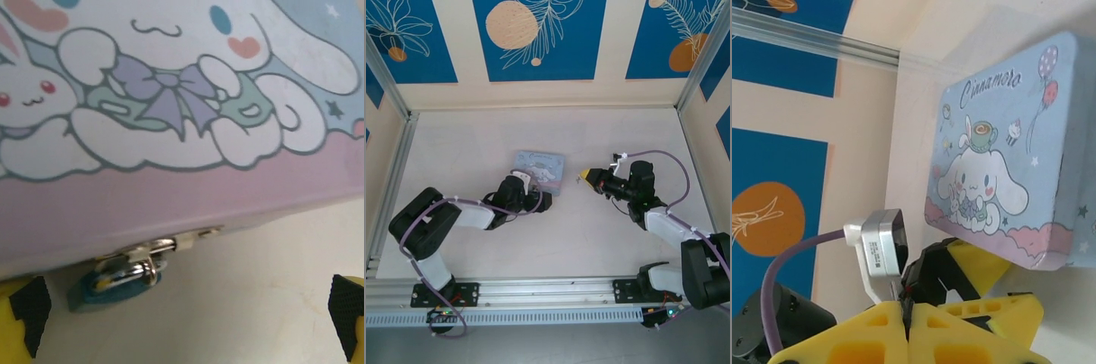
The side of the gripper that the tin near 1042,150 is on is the right.
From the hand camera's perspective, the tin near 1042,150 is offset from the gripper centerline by 0.008 m up.
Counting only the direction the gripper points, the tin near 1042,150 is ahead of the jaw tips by 0.113 m.
